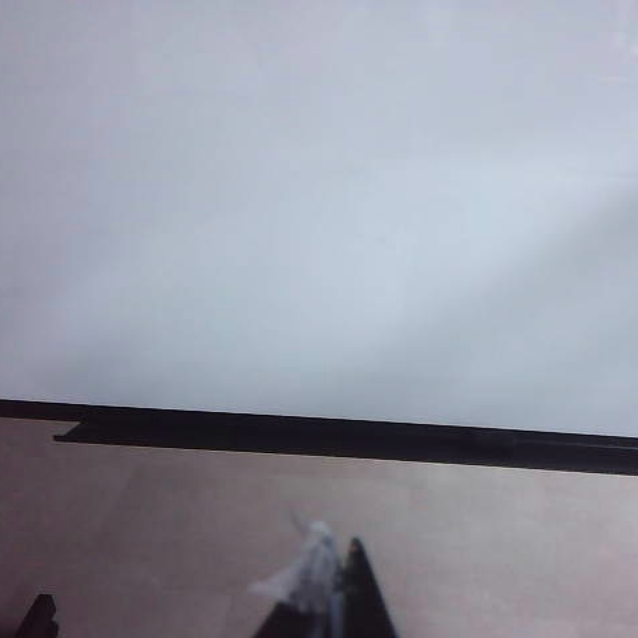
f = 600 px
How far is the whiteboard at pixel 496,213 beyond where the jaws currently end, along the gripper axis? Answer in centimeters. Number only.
29.6
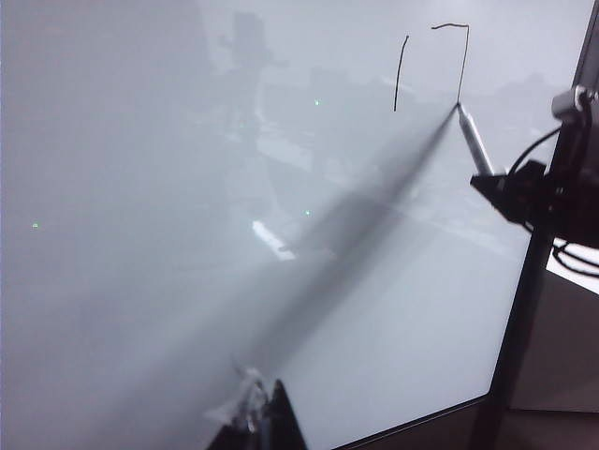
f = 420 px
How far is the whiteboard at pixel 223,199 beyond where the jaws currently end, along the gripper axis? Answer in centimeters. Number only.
28.6
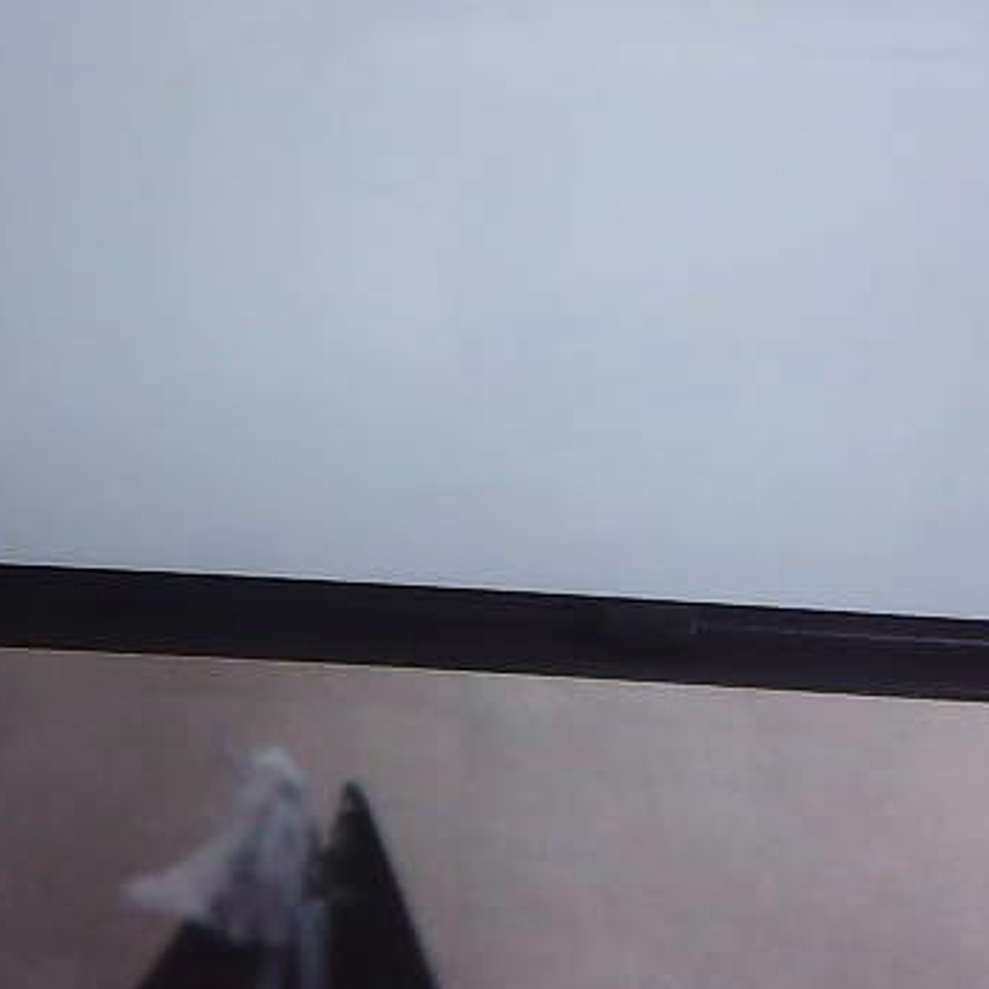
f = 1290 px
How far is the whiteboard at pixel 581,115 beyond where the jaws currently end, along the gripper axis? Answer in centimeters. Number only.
29.4
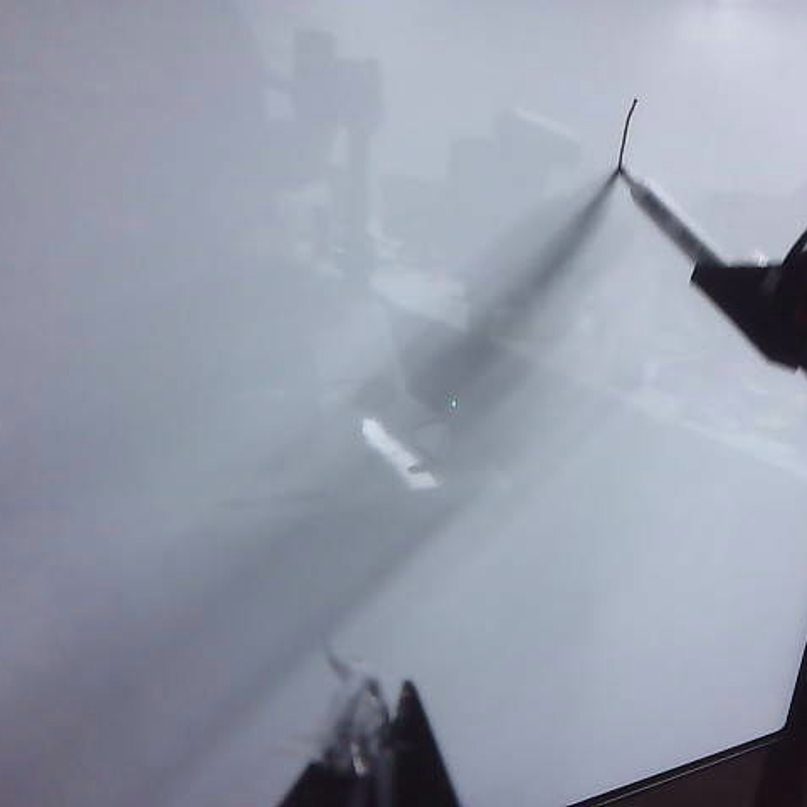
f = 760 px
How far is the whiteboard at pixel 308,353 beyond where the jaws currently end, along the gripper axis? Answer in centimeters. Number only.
28.9
